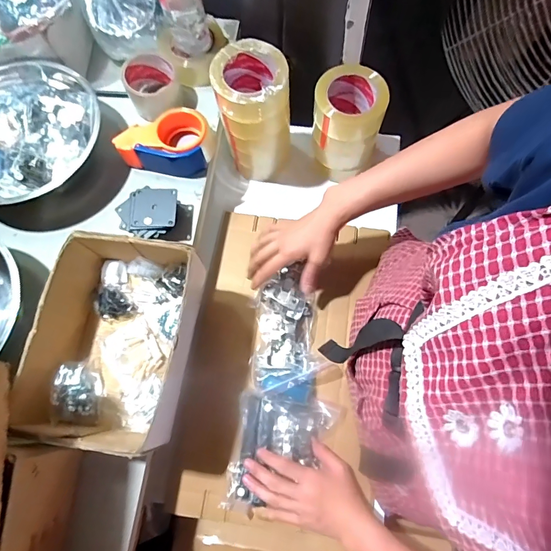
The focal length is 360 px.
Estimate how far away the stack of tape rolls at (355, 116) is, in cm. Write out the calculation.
Opposite edges: (344, 63), (338, 181)
Real size ≈ 20.3 cm
Size in the image = √((344 − 338)² + (181 − 63)²) = 118 px
Depth = focal length × real size / size in the image = 360 × 20.3 / 118 = 61.9 cm
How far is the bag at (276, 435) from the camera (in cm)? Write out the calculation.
Opposite edges: (267, 392), (244, 510)
Real size ≈ 17.8 cm
Size in the image = √((267 − 244)² + (510 − 392)²) = 120 px
Depth = focal length × real size / size in the image = 360 × 17.8 / 120 = 53.4 cm
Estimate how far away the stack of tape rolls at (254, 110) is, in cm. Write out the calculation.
Opposite edges: (249, 39), (255, 181)
Real size ≈ 23.8 cm
Size in the image = √((255 − 249)² + (181 − 39)²) = 142 px
Depth = focal length × real size / size in the image = 360 × 23.8 / 142 = 60.3 cm
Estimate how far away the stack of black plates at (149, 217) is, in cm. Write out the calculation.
Opposite edges: (115, 209), (193, 215)
Real size ≈ 12.1 cm
Size in the image = √((193 − 115)² + (215 − 209)²) = 78 px
Depth = focal length × real size / size in the image = 360 × 12.1 / 78 = 55.8 cm
